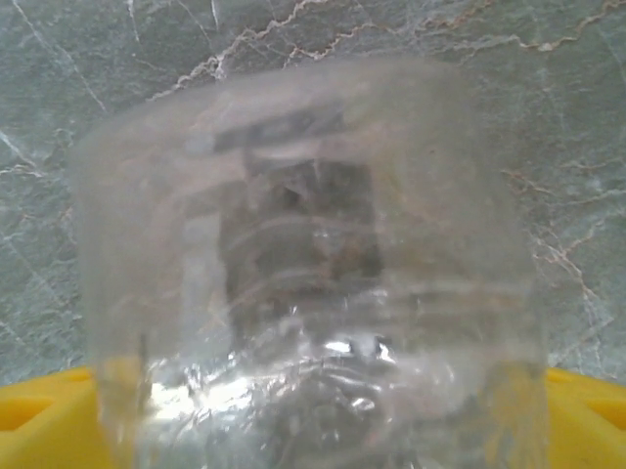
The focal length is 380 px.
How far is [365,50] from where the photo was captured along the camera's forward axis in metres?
0.087

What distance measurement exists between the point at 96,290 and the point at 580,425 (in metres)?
0.108

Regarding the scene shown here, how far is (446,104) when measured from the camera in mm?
90

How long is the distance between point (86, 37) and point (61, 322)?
71mm

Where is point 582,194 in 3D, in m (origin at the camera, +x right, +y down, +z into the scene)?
(0.067, -0.009, 0.095)

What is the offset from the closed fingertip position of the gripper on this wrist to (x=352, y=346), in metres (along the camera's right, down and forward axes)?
(0.009, -0.006, 0.005)

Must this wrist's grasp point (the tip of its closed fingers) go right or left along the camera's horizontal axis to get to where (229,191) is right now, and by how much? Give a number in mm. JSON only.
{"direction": "left", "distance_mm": 22}

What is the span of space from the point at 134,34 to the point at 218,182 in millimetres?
38

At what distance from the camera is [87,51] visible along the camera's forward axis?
0.087m

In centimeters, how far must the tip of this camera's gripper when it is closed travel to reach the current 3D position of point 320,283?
2.2

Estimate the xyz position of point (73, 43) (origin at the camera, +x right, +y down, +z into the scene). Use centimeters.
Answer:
(-5.5, -4.3, 8.6)

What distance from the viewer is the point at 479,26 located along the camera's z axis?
0.087 metres

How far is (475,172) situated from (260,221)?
0.178 ft

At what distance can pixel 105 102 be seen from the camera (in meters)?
0.089

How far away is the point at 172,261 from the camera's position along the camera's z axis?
97 millimetres

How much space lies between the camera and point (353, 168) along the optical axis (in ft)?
0.305

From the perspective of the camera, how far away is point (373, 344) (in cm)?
9.9

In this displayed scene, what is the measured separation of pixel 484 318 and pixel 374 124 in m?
0.058

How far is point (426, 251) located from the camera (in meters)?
0.097

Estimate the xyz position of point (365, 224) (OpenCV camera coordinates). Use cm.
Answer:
(1.2, -0.2, 9.6)

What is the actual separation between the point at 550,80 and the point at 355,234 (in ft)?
0.192
